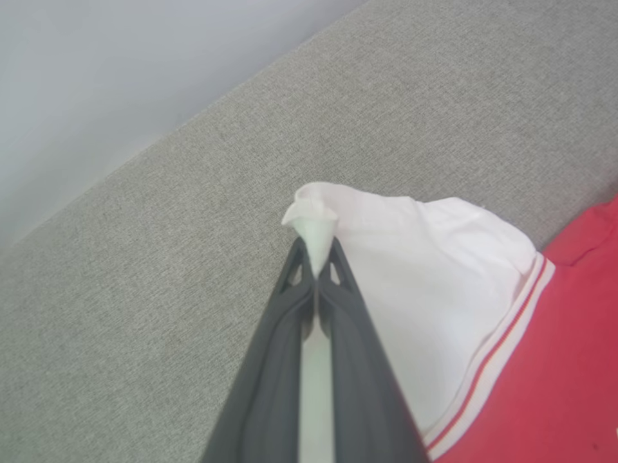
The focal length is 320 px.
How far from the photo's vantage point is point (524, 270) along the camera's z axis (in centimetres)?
17.0

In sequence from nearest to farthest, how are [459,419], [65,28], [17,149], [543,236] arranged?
1. [459,419]
2. [543,236]
3. [65,28]
4. [17,149]

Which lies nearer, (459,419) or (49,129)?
(459,419)

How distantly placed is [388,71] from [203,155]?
0.506ft

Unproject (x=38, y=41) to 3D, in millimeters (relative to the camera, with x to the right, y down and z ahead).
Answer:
(-235, -165, 268)

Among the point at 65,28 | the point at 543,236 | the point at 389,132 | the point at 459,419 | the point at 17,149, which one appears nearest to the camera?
the point at 459,419

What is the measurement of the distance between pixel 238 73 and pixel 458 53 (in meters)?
0.293

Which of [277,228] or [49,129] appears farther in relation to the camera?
[49,129]

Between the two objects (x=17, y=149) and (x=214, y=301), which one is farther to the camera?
(x=17, y=149)

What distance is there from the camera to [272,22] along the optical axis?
0.386 meters

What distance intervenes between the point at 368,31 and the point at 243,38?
20.1 cm

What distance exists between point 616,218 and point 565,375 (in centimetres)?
10.1

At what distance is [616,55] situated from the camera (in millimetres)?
205

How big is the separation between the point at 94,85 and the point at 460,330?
15.79 inches

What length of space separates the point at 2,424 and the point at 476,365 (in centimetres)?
29.8

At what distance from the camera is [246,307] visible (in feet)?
0.648

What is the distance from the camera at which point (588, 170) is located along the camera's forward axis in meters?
0.187

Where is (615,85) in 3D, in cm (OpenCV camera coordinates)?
(22.0, -10.5, 19.9)

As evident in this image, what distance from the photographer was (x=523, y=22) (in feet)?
0.736

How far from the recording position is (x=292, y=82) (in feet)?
0.806

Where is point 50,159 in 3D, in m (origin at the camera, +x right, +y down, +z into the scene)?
(-0.294, -0.082, 0.363)

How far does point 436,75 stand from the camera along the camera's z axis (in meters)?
0.223

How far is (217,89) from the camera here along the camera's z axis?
418mm
